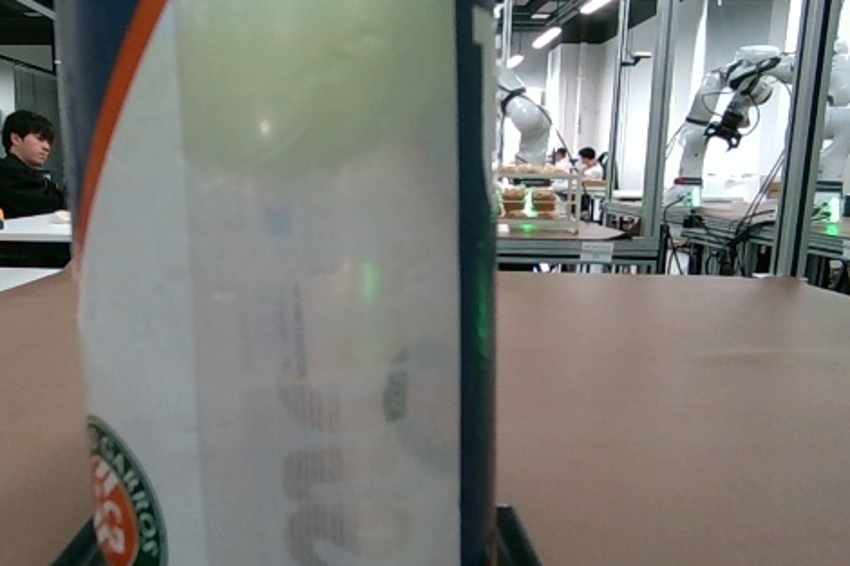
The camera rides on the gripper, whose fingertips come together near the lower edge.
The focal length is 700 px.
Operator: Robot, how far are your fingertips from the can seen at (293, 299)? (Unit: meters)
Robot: 0.092 m
